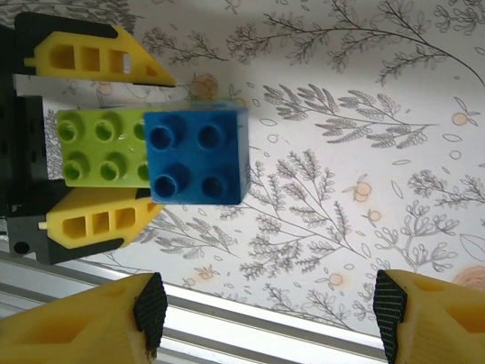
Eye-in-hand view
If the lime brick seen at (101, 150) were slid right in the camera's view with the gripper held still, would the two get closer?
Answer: yes
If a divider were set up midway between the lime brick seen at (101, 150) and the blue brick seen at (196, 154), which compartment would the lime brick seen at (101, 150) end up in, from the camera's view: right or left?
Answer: left
